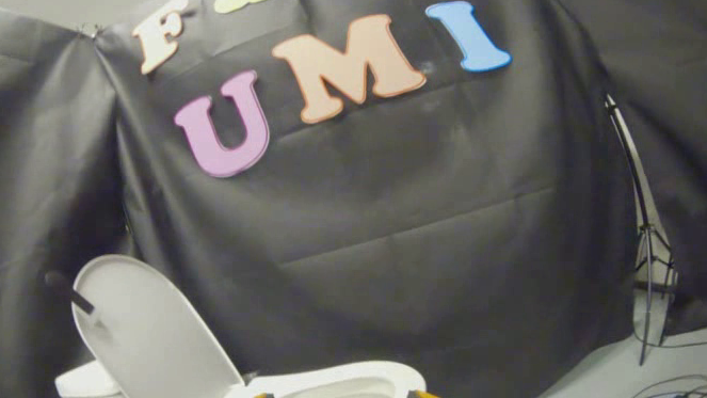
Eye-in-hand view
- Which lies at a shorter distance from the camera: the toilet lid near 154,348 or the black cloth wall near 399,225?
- The toilet lid.
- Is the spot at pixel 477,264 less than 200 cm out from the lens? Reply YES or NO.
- YES.
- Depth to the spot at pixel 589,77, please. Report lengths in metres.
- About 0.727 m.
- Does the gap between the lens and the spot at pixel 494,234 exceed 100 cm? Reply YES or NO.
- NO.
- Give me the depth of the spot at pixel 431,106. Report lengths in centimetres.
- About 77.5 cm.
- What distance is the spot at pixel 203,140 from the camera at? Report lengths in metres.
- About 0.838 m.
